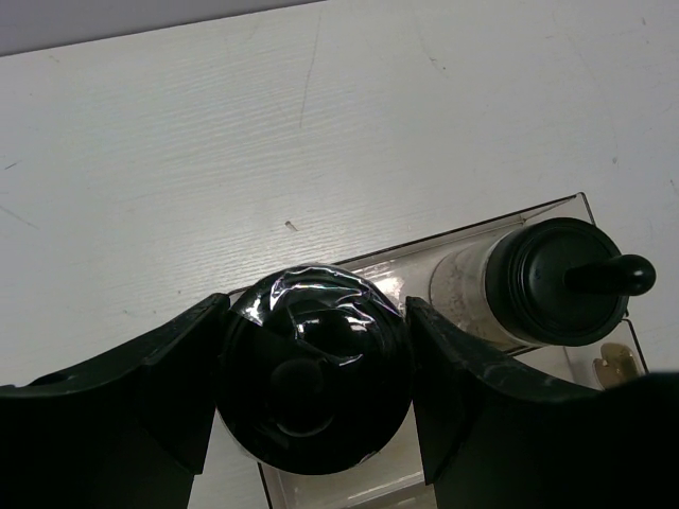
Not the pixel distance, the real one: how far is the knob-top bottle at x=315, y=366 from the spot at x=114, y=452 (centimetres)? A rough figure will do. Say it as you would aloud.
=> Five centimetres.
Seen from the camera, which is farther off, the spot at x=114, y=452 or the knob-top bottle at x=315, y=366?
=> The knob-top bottle at x=315, y=366.
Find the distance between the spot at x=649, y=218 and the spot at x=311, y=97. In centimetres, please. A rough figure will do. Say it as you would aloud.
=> Twenty-eight centimetres.
